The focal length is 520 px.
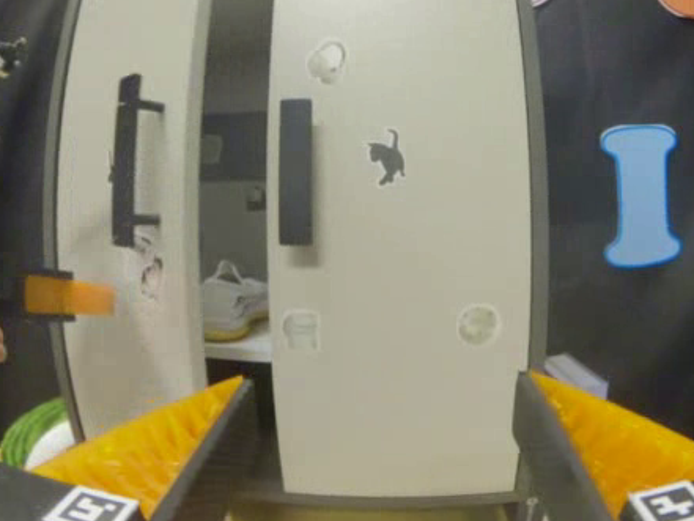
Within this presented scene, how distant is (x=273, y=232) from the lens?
1.511 ft

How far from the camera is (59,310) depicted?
0.936 ft

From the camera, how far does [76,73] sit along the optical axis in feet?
1.442

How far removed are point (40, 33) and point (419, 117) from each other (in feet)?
3.340

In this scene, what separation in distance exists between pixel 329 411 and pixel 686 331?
82.3 cm

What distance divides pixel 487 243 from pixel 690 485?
38.3 centimetres

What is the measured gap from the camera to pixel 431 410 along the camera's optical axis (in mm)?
474

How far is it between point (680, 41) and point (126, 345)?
111.9cm

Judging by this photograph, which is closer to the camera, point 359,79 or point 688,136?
point 359,79

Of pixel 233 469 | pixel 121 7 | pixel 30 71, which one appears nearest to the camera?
pixel 233 469

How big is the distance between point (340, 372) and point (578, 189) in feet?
2.217

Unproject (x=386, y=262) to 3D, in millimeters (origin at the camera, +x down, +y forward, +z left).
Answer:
(2, 457, -35)

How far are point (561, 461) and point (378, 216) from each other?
361 mm

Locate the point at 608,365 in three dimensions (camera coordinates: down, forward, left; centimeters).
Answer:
(26.8, 93.2, -52.6)

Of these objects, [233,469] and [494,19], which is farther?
[494,19]

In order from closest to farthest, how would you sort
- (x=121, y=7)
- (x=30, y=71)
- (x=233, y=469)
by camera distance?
(x=233, y=469)
(x=121, y=7)
(x=30, y=71)

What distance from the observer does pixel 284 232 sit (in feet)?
1.421

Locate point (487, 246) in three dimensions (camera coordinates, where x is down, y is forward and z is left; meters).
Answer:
(-0.012, 0.445, -0.126)

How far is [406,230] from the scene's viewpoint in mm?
451

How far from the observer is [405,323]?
0.464 meters

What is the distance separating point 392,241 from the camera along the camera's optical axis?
0.454 meters

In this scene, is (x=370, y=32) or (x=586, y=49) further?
(x=586, y=49)

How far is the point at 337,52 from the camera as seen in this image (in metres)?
0.435
